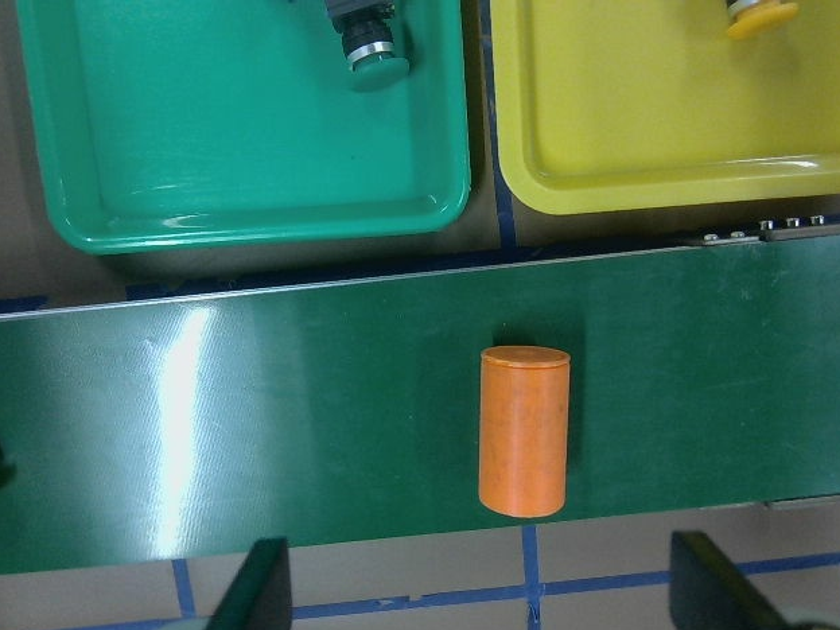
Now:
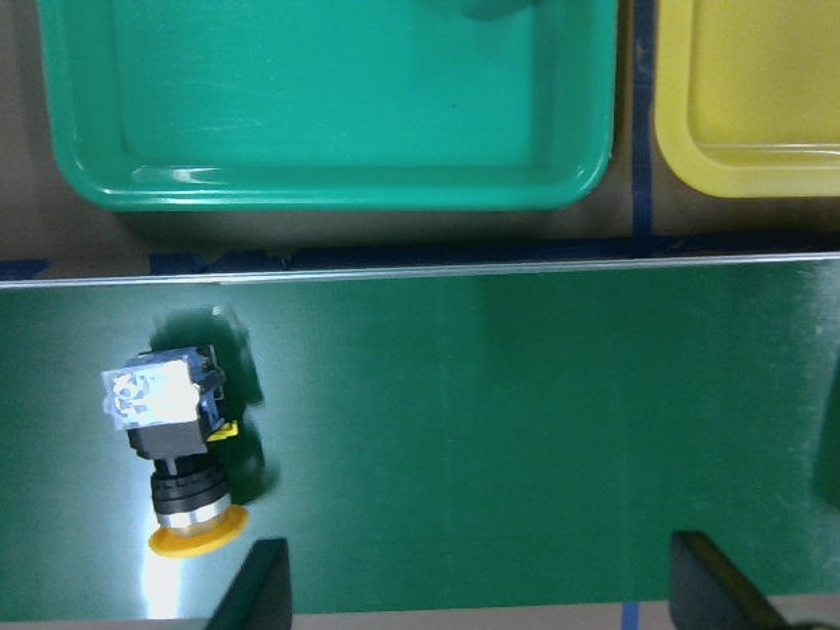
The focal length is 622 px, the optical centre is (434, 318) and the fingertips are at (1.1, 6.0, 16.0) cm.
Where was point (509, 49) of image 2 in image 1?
[391, 113]
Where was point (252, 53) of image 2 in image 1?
[195, 129]
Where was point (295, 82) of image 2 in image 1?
[229, 149]
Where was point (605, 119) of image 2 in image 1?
[462, 158]
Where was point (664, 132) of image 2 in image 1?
[507, 168]
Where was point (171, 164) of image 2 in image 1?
[138, 216]
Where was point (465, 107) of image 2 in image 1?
[361, 157]
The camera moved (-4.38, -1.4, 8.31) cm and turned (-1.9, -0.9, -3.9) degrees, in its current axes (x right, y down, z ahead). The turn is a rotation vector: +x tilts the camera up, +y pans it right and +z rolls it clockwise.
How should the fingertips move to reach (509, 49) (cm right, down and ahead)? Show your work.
Same point in image 1: (391, 113)
Lens distortion: small
Without the rotation = (391, 113) rotated by (1.9, 0.9, 3.9) degrees = (415, 88)
Disparity in x = 415 − 509 = -94 px
Pixels from centre = 415 − 434 = -19 px
Depth = (focal length × move right − pixels from centre × move ahead) ÷ disparity = (622 × (-4.38) − (-19) × 8.31) ÷ (-94) = (-2724.36 − (-157.89)) ÷ (-94) = -2566.47 ÷ (-94) = 27.3 cm
Right of the camera = (x − centre x) × depth ÷ focal length = (509 − 434) × 27.3 ÷ 622 = 3.3 cm
Down from the camera = (y − centre y) × depth ÷ focal length = (49 − 318) × 27.3 ÷ 622 = -11.8 cm
Offset = (right, down, depth) − fingertips = (3.3, -11.8, 27.3) − (1.1, 6.0, 16.0) = (2.2, -17.8, 11.3) cm
If I closed now, would that point be between the fingertips? no
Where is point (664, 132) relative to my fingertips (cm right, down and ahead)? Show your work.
Same point in image 1: (507, 168)
Lens distortion: small
Without the rotation = (507, 168) rotated by (1.9, 0.9, 3.9) degrees = (528, 151)
Disparity in x = 528 − 664 = -136 px
Pixels from centre = 528 − 434 = 94 px
Depth = (focal length × move right − pixels from centre × move ahead) ÷ disparity = (622 × (-4.38) − 94 × 8.31) ÷ (-136) = (-2724.36 − 781.14) ÷ (-136) = -3505.5 ÷ (-136) = 25.8 cm
Right of the camera = (x − centre x) × depth ÷ focal length = (664 − 434) × 25.8 ÷ 622 = 9.5 cm
Down from the camera = (y − centre y) × depth ÷ focal length = (132 − 318) × 25.8 ÷ 622 = -7.7 cm
Offset = (right, down, depth) − fingertips = (9.5, -7.7, 25.8) − (1.1, 6.0, 16.0) = (8.4, -13.7, 9.8) cm
If I closed now, would that point be between the fingertips? no
